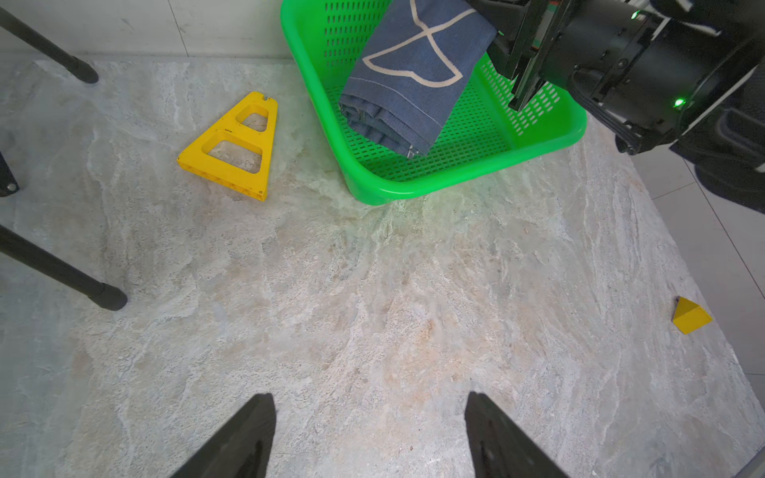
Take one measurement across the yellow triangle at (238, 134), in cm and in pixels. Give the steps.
True size ≈ 11.7 cm
Edges: (219, 183), (256, 92)
Size in pixels = √((256 - 219)² + (183 - 92)²) = 98 px
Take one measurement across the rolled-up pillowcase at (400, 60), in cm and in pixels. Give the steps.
True size ≈ 9.8 cm
Edges: (366, 41), (461, 95)
Size in pixels = √((461 - 366)² + (95 - 41)²) = 109 px
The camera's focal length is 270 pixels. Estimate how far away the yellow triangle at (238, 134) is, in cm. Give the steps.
Depth = focal length · true size / size in pixels = 270 · 11.7 / 98 = 32.2 cm
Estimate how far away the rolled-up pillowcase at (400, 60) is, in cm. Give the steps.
Depth = focal length · true size / size in pixels = 270 · 9.8 / 109 = 24.3 cm
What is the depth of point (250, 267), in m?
0.279
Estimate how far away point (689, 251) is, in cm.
50.1
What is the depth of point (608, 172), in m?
0.496
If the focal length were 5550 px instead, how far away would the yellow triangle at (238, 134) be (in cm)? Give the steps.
Depth = focal length · true size / size in pixels = 5550 · 11.7 / 98 = 662.6 cm
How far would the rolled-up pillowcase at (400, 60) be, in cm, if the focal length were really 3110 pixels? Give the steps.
Depth = focal length · true size / size in pixels = 3110 · 9.8 / 109 = 279.6 cm
